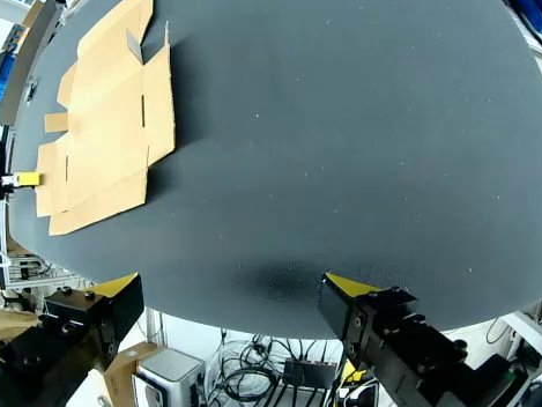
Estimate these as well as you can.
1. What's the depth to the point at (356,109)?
It's roughly 16.3 cm from the lens.
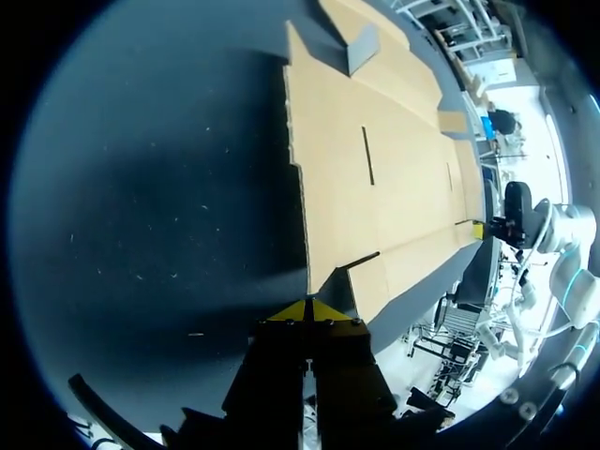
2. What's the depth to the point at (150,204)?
It's roughly 6.3 cm from the lens.
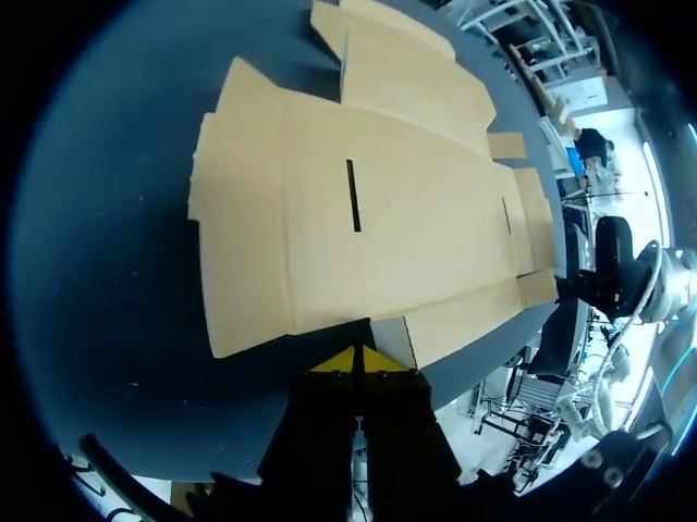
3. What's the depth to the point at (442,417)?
It's roughly 130.0 cm from the lens.
